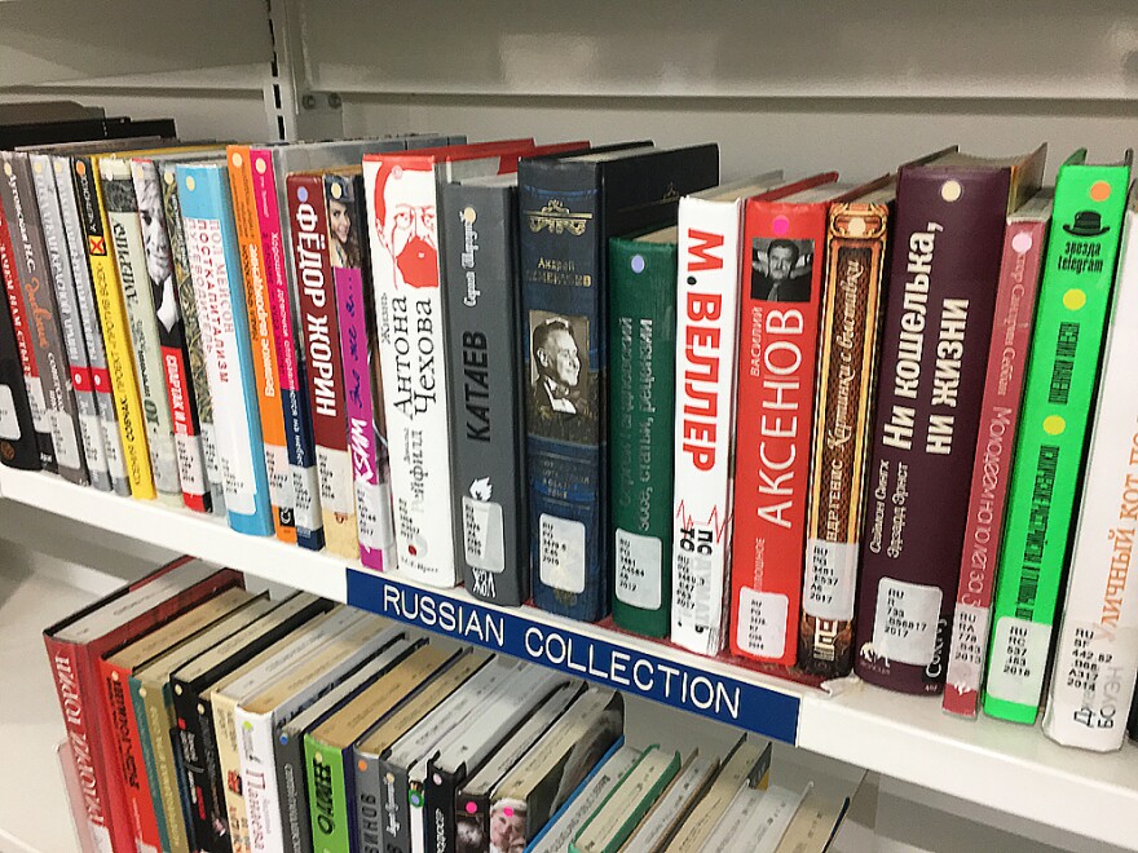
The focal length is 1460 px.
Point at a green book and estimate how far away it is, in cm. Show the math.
Position in the image: (640, 425)
Edge pixels: (640, 631), (644, 235)
Apparent size = sqrt((644 - 640)**2 + (631 - 235)**2) = 396 px
True size ~ 17.9 cm
Distance from the camera = focal length * true size / apparent size = 1460 * 17.9 / 396 = 66.0 cm
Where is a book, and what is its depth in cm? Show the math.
Position in the image: (931, 410)
Edge pixels: (892, 685), (966, 158)
Apparent size = sqrt((966 - 892)**2 + (685 - 158)**2) = 532 px
True size ~ 22.0 cm
Distance from the camera = focal length * true size / apparent size = 1460 * 22.0 / 532 = 60.4 cm
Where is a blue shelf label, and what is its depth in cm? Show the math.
Position in the image: (581, 654)
Edge pixels: (348, 584), (794, 720)
Apparent size = sqrt((794 - 348)**2 + (720 - 584)**2) = 466 px
True size ~ 22.4 cm
Distance from the camera = focal length * true size / apparent size = 1460 * 22.4 / 466 = 70.2 cm
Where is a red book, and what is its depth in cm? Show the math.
Position in the image: (993, 451)
Edge pixels: (958, 711), (1036, 195)
Apparent size = sqrt((1036 - 958)**2 + (711 - 195)**2) = 522 px
True size ~ 21.2 cm
Distance from the camera = focal length * true size / apparent size = 1460 * 21.2 / 522 = 59.3 cm
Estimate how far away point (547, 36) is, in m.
0.885
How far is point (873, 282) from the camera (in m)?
0.598
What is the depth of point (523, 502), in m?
0.703
